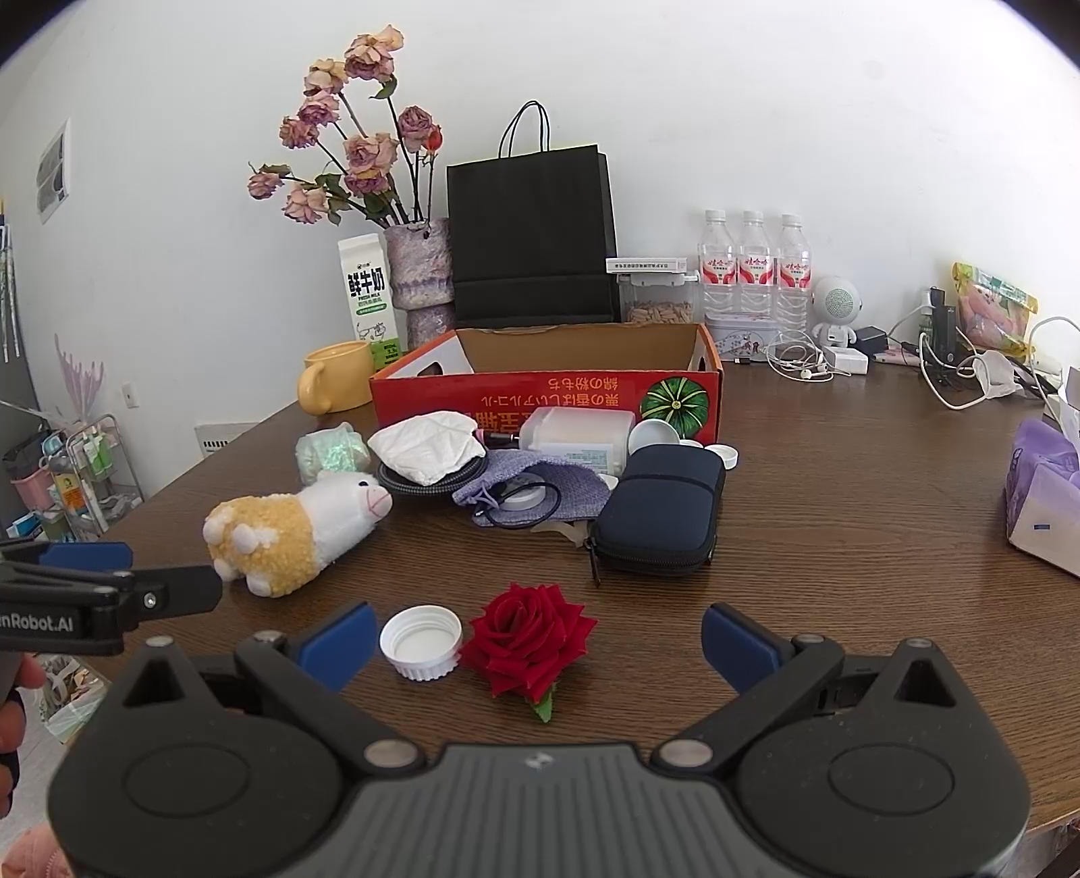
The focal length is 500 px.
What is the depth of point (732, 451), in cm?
39.7
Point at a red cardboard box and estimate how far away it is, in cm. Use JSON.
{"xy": [485, 382], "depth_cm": 43.8}
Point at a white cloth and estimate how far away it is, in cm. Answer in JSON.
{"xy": [433, 446], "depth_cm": 38.4}
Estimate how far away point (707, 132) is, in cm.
63.1
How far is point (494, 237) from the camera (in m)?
0.711
